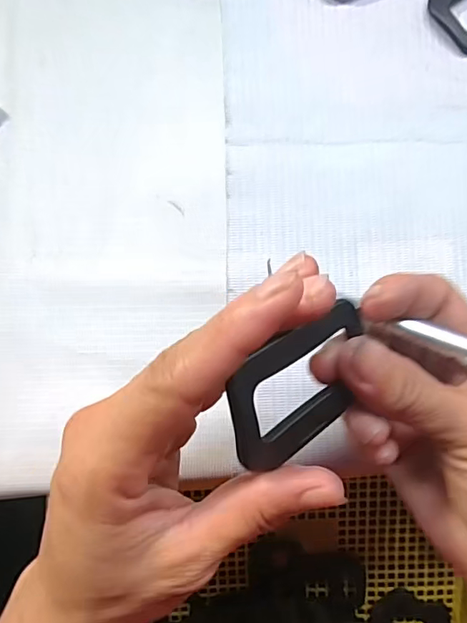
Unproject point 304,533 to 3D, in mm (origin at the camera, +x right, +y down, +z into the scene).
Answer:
(54, 168, 372)

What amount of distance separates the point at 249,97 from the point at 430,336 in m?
0.158

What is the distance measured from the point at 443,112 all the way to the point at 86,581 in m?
0.262

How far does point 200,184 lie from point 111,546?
0.574ft

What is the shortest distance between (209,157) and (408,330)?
0.137 m

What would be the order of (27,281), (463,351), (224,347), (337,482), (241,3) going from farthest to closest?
(241,3), (27,281), (463,351), (337,482), (224,347)

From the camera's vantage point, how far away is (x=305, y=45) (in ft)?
0.889

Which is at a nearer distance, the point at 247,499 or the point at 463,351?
the point at 247,499

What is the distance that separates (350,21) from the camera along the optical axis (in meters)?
0.272

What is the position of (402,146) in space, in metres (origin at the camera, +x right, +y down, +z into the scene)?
(0.086, -0.083, 0.260)

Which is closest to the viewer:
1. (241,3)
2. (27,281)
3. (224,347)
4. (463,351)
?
(224,347)

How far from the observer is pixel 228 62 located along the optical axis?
0.269 m

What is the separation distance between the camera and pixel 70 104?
0.266m

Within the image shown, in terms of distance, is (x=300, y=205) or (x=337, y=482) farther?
(x=300, y=205)

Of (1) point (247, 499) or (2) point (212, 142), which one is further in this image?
(2) point (212, 142)

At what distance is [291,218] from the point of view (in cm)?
25.7

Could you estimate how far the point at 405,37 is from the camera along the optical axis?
27.0cm

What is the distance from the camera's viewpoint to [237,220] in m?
0.256

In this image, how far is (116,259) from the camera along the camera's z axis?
25.2 centimetres

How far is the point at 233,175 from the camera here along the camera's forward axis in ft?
0.852

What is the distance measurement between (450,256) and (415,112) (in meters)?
0.076

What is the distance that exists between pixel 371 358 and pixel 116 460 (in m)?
0.083

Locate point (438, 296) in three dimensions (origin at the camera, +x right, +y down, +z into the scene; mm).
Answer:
(74, -5, 181)
